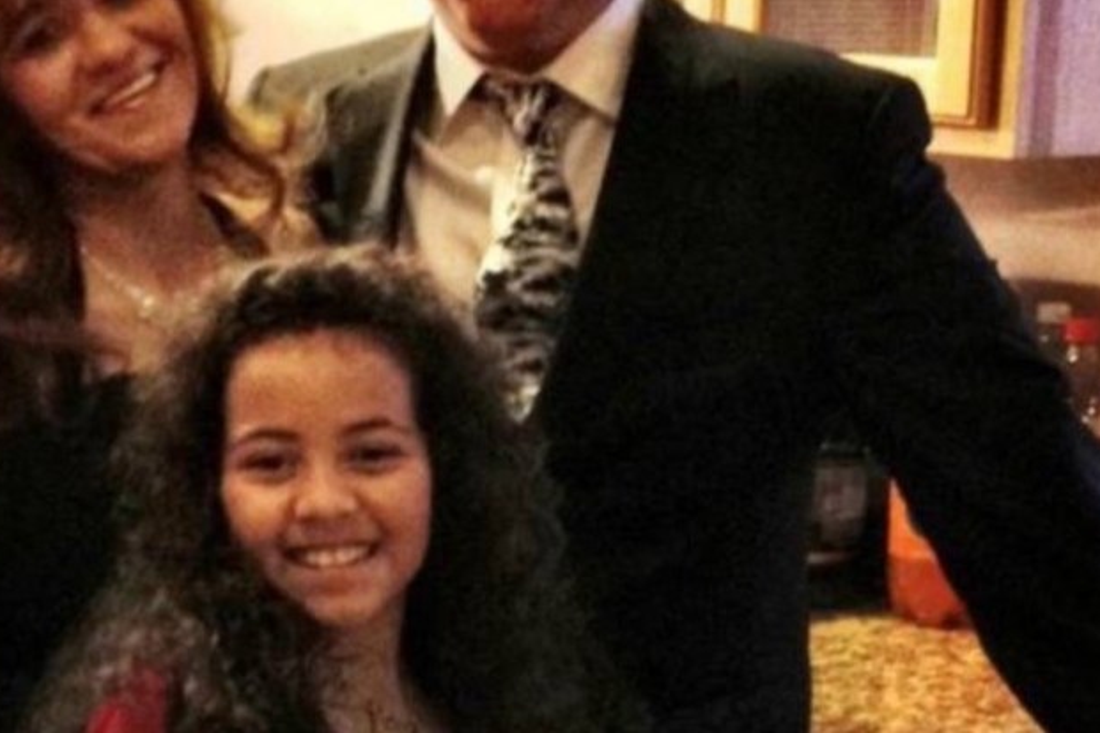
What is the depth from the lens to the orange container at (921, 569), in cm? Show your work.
Opposite edges: (889, 485), (965, 626)
Real span across the view ≈ 14.4 cm
Apparent span = √((965 - 889)² + (626 - 485)²) = 160 px
Focal length ≈ 2000 px
Depth = focal length · real span / apparent span = 2000 · 14.4 / 160 = 180.0 cm
